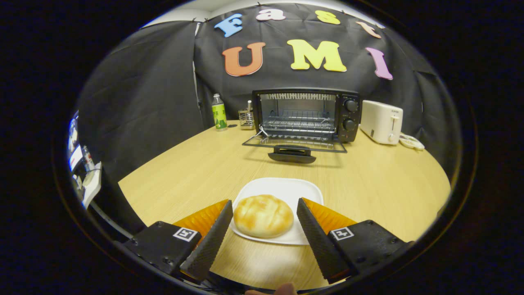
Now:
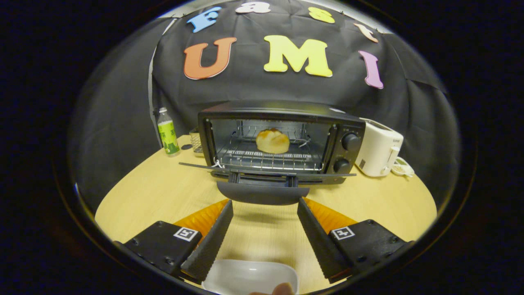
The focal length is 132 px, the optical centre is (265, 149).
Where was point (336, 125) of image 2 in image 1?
[338, 95]
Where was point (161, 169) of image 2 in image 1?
[213, 137]
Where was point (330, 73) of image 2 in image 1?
[344, 69]
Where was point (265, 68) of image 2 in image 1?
[292, 66]
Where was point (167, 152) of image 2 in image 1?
[217, 127]
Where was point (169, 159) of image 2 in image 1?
[218, 133]
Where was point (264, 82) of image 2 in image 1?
[292, 78]
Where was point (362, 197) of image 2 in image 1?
[371, 154]
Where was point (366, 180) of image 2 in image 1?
[378, 147]
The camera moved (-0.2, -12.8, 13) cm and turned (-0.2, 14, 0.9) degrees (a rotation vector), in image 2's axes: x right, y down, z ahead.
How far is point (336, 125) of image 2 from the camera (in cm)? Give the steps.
Same point in image 1: (338, 95)
Lens distortion: too large to triangulate
Estimated depth ≈ 20.5 cm
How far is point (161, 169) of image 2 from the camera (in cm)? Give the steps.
Same point in image 1: (213, 137)
Lens distortion: too large to triangulate
Estimated depth ≈ 31.7 cm
